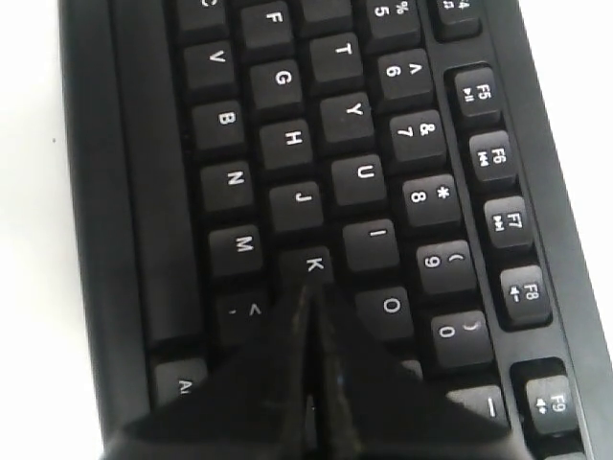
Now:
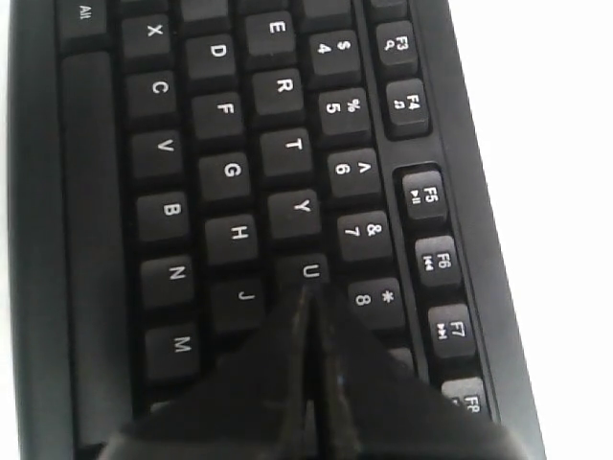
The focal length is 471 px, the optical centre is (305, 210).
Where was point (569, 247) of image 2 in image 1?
out of view
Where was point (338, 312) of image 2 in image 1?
on the gripper
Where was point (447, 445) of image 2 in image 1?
on the gripper
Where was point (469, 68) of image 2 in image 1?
out of view
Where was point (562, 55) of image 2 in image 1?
out of view
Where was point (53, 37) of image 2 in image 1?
out of view
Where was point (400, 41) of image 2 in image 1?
out of view
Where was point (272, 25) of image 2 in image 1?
out of view
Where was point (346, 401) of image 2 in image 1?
on the gripper
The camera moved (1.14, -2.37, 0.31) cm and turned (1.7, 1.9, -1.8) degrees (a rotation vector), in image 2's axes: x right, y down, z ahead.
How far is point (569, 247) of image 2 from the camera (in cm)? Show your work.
In image 1: out of view, so can't triangulate
Depth ~ 15.5 cm
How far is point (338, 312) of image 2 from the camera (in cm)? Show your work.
In image 1: it moves with the camera, so can't triangulate
Depth ~ 9.8 cm
